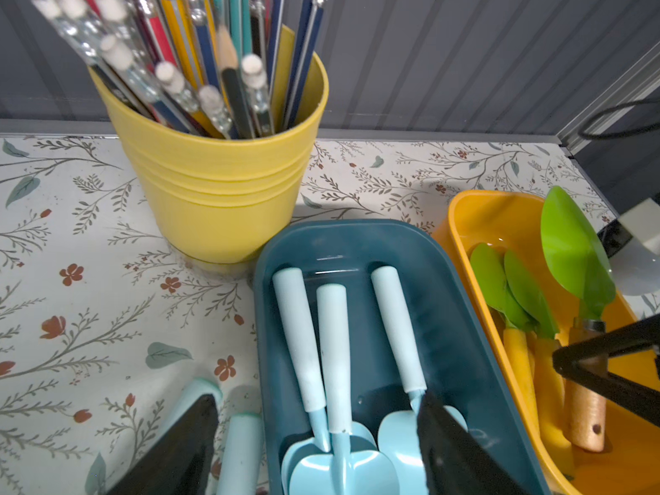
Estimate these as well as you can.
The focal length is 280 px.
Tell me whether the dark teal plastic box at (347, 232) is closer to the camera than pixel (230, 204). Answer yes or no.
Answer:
no
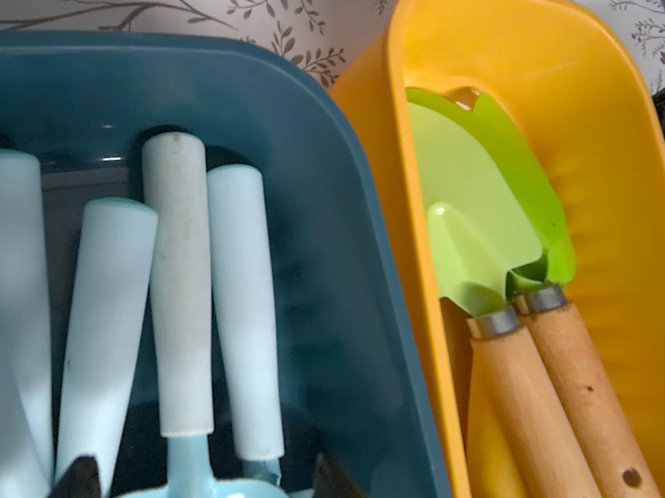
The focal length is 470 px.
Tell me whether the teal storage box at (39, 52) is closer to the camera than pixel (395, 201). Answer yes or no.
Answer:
yes
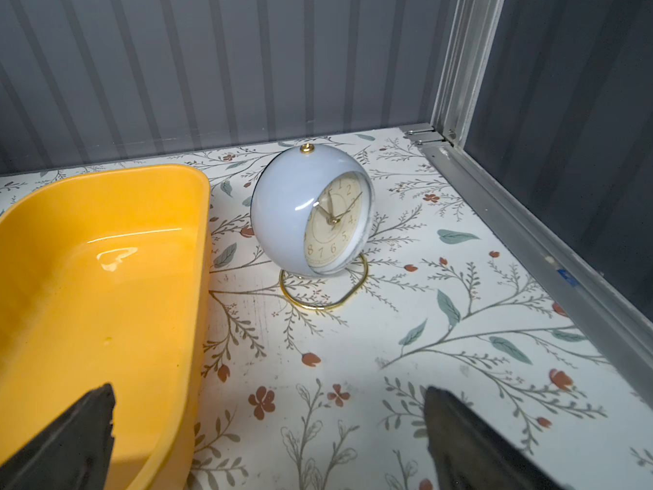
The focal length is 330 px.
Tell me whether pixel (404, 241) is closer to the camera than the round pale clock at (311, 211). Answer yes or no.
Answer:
no
